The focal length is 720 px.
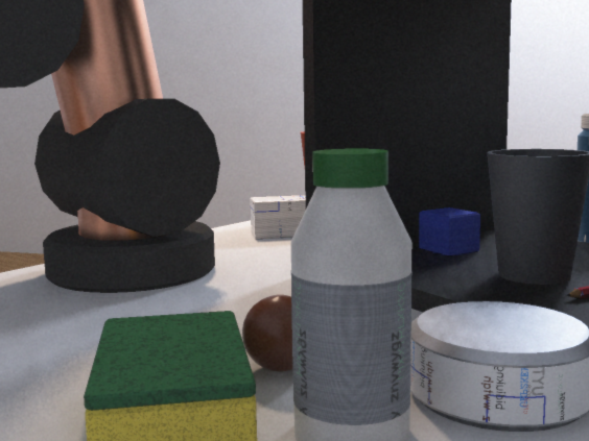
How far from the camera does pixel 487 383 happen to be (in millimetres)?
304

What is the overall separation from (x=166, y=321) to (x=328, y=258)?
0.399 ft

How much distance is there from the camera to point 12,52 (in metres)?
0.427

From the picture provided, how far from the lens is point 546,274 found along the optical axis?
486mm

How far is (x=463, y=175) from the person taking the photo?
2.149ft

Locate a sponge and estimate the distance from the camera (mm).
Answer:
(169, 393), 276 mm

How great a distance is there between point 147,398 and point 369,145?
1.186 ft

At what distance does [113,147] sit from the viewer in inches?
20.38

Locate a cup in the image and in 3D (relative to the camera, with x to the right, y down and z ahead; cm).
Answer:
(538,211), at (15.9, -0.6, 47.5)

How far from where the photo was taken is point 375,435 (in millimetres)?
285

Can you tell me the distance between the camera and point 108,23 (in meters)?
0.524

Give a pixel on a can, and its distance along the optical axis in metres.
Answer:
[503,365], 0.300 metres

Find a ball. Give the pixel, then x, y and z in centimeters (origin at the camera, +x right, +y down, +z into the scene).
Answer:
[269,333], at (-1.2, 5.6, 36.1)

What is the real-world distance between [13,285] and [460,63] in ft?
1.369

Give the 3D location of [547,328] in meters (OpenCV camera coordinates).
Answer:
(0.116, 0.050, 0.333)

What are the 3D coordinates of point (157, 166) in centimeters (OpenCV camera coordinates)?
(-10.3, -4.1, 54.4)

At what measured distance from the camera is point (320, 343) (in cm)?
28.2
